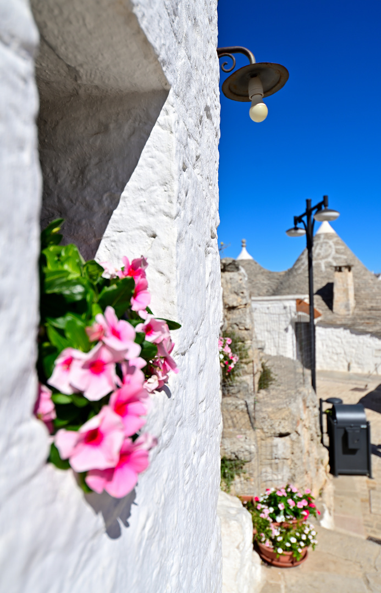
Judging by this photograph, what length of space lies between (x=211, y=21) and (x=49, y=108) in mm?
1125

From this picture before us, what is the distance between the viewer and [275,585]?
3.39 m

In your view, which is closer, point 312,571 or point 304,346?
point 312,571

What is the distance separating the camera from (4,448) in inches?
20.1

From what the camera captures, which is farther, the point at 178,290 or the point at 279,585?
the point at 279,585

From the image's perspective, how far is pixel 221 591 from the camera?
240 cm

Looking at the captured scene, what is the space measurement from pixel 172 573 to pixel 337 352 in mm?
17560

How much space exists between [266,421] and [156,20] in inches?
180

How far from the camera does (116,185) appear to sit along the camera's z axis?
127 cm

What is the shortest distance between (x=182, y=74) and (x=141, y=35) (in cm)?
39

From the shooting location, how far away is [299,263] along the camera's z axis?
67.4 ft

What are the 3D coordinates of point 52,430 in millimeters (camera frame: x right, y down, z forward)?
(-237, 231, 645)

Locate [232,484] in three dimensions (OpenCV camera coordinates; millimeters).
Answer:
(508, 2261, 4504)

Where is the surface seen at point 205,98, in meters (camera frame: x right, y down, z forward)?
(0.07, -0.95, 1.79)

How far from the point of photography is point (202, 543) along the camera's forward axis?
1646 mm

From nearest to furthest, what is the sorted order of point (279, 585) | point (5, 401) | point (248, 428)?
point (5, 401)
point (279, 585)
point (248, 428)

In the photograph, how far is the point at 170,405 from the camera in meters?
1.17

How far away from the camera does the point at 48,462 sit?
0.62m

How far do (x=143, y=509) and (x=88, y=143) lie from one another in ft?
3.76

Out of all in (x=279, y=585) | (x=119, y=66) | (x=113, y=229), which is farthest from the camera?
(x=279, y=585)

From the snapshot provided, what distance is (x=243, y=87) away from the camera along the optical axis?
278cm

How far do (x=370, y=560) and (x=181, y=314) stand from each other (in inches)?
153

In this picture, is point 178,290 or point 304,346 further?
point 304,346
